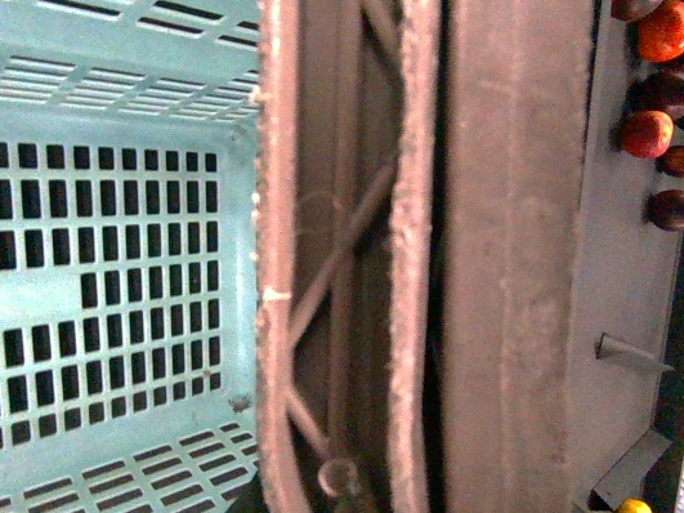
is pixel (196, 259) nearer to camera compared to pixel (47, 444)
no

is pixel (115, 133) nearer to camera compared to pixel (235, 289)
yes

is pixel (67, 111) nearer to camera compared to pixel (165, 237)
yes

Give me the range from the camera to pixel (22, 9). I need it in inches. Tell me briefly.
Its depth is about 6 inches.

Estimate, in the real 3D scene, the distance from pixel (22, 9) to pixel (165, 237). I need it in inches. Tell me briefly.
It's about 6 inches.

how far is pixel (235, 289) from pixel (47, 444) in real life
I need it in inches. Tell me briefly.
My estimate is 6 inches.

